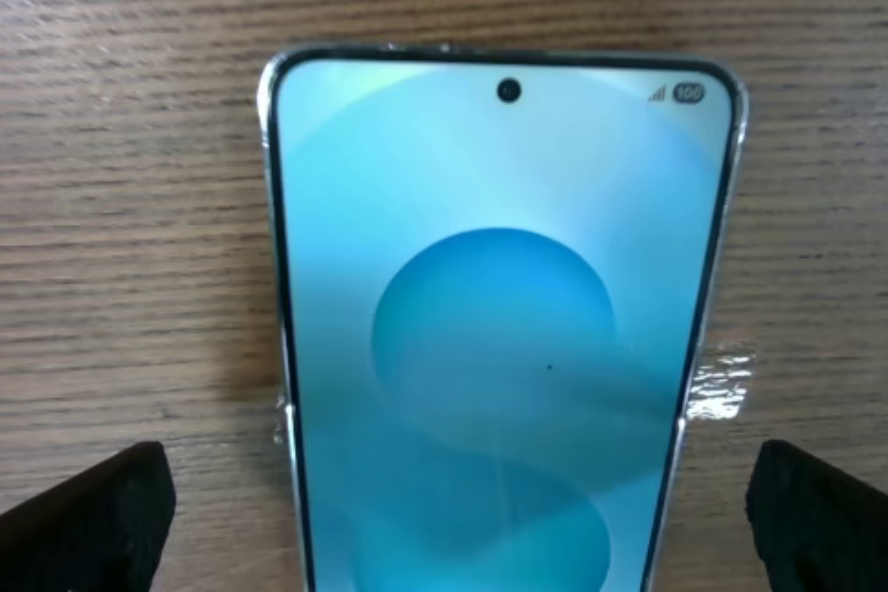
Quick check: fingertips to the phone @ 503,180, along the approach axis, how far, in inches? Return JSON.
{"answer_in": 0.6}

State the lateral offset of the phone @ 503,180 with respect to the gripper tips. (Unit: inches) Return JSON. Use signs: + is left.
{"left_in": -0.3}

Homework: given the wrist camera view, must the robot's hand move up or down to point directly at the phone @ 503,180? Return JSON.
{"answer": "up"}

